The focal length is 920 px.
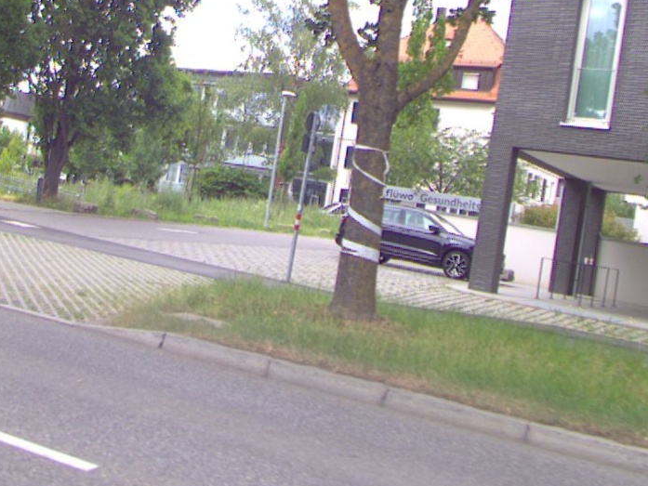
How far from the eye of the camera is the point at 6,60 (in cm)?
2186

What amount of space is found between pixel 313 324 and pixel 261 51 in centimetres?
4559

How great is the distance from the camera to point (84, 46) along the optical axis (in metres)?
27.8

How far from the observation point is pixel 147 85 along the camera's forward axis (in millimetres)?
26514

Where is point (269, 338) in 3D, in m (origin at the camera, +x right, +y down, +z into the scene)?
(-0.50, 0.82, 8.25)

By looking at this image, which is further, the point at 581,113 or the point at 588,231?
the point at 588,231

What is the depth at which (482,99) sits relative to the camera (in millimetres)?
62549

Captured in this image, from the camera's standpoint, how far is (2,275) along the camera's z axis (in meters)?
11.0

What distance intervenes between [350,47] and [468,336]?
3301 mm

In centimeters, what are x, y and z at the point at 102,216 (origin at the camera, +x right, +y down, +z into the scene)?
(-619, -66, 2513)

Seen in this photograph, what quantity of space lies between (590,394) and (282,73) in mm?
48260

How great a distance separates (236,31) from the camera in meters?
57.4

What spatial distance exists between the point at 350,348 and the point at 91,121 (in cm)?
1982

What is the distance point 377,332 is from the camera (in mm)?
9067

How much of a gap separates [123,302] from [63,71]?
67.2 feet

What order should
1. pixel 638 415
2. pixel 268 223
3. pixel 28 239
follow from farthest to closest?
pixel 268 223
pixel 28 239
pixel 638 415

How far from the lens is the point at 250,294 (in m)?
10.7

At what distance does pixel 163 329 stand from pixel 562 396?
10.9ft

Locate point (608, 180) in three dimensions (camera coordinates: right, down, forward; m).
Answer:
(6.92, -1.54, 24.36)

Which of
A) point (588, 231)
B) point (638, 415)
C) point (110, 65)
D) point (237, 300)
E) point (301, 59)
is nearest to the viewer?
point (638, 415)

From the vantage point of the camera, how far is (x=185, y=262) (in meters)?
16.8

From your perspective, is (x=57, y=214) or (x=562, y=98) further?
(x=57, y=214)

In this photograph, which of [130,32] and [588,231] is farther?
[588,231]
